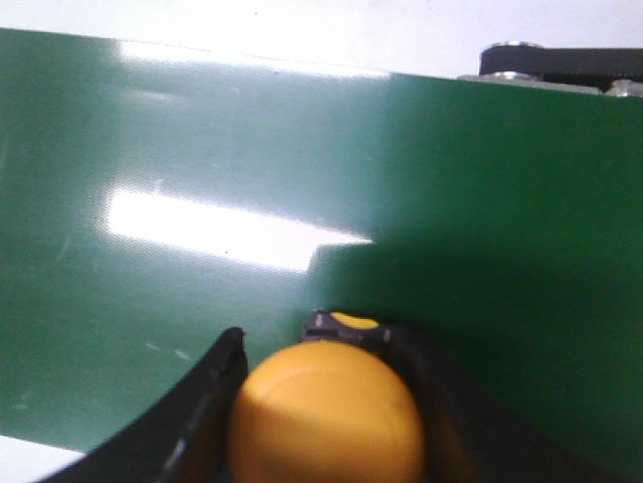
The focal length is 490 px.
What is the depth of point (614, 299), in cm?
16.2
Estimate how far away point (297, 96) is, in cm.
17.6
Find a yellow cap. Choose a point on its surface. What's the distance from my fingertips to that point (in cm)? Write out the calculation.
Where the fingertips would meet: at (330, 365), depth ≈ 11.7 cm
Yellow cap: at (325, 413), depth ≈ 8.6 cm
Forward = object depth - fingertip depth = 8.6 - 11.7 = -3.1 cm
Right of the fingertips ≈ -0.2 cm
Down from the fingertips ≈ 0.0 cm
Total distance = √(forward² + right² + down²) = √((-3.1)² + (-0.2)² + 0.0²) = 3.1 cm
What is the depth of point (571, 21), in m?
0.240
